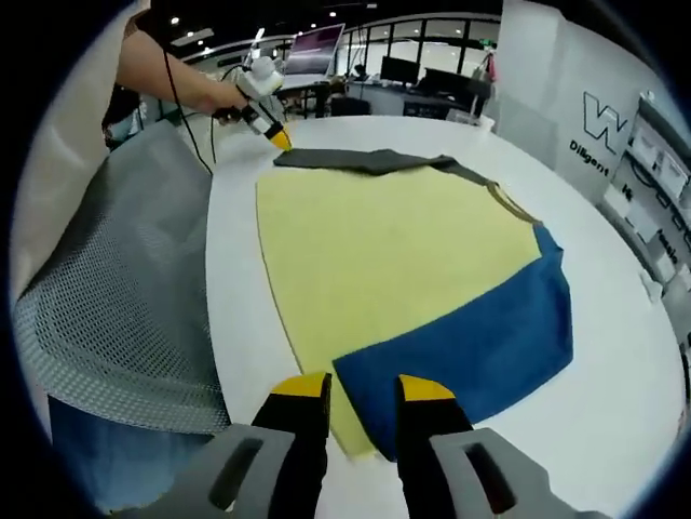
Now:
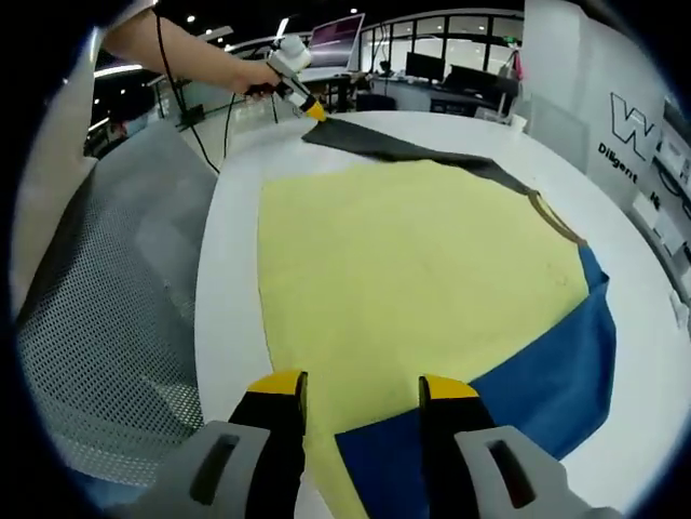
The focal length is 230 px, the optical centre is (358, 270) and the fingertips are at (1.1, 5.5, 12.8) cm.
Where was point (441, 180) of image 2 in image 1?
[409, 176]
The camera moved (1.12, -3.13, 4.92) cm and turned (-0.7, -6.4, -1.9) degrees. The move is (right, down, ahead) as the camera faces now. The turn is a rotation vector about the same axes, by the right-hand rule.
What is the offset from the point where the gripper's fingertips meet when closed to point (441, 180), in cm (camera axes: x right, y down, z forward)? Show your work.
Same point in image 1: (409, 176)
Lens distortion: small
With the camera's turn undone = (409, 176) rotated by (0.7, 6.4, 1.9) degrees = (440, 172)
Shift in y = 172 - 180 = -8 px, too small to triangulate
Depth by eye: about 29.3 cm
Right of the camera: about 11.7 cm
Down from the camera: about -12.8 cm
From the fingertips = (right, down, depth) - fingertips = (11.7, -12.8, 29.3) - (1.1, 5.5, 12.8) = (10.6, -18.3, 16.5) cm
Is that point where the fingertips would close? no
